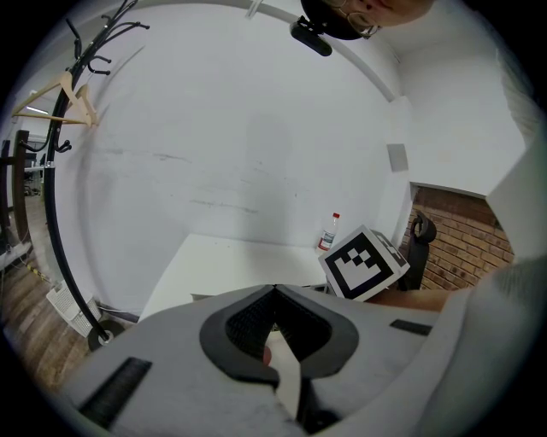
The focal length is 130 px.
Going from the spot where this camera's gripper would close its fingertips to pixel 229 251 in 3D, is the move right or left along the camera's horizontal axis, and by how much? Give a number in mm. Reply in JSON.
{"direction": "left", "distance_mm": 179}

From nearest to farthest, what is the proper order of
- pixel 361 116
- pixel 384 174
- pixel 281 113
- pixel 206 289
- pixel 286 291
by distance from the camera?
pixel 286 291, pixel 206 289, pixel 281 113, pixel 361 116, pixel 384 174

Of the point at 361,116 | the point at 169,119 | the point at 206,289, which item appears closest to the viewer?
the point at 206,289

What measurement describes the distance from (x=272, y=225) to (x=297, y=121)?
526 mm

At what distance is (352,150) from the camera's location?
0.674m

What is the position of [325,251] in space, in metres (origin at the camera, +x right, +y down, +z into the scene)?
(0.265, 0.174, 0.638)

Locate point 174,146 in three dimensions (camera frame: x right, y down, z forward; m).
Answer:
(-0.400, -0.289, 0.401)

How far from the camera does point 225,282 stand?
0.312 metres

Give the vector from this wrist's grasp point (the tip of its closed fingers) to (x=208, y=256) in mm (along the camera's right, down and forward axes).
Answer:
(-230, 75, 284)

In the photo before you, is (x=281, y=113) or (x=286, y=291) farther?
(x=281, y=113)

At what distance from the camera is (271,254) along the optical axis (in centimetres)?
53.8

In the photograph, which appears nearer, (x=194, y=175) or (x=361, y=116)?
(x=194, y=175)

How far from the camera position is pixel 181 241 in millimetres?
496

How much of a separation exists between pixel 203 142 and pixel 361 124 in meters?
0.946

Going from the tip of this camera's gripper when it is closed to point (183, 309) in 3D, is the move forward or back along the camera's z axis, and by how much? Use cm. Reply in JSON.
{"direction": "back", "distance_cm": 5.4}

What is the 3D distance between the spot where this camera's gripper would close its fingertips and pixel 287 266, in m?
0.397

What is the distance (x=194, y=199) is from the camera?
1.573ft

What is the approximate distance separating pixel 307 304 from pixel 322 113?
82.2 centimetres

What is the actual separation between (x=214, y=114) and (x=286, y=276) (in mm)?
692

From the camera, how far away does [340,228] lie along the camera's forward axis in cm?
78.3

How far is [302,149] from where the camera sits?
576mm

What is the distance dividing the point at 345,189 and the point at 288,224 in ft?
1.399

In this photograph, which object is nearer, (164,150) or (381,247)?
(381,247)

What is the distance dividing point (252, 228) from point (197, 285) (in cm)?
35.5

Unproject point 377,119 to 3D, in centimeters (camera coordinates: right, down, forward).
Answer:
(80.2, -77.7, 69.5)

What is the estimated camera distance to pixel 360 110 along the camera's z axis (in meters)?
0.626

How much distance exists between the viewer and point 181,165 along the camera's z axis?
1.412ft
